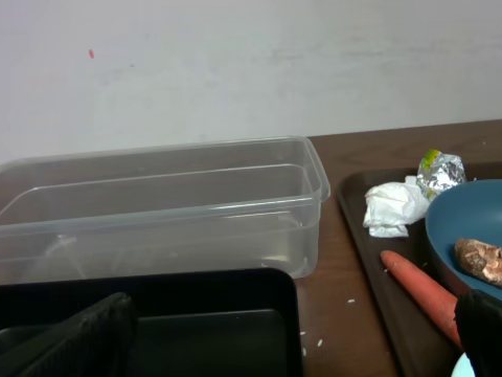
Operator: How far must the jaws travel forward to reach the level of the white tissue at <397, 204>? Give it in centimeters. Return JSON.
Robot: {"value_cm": 28}
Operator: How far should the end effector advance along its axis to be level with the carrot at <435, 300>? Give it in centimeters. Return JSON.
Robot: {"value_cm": 13}
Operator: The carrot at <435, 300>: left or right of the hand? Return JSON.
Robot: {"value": "right"}
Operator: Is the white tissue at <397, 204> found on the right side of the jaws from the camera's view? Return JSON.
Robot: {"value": true}
